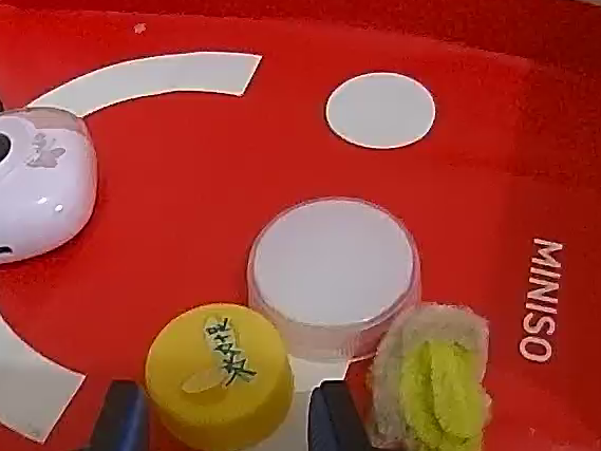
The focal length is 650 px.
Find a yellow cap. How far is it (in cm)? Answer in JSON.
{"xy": [219, 375], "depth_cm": 12.6}
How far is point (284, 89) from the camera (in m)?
0.196
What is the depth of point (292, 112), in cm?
19.0
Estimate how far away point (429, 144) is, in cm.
17.4
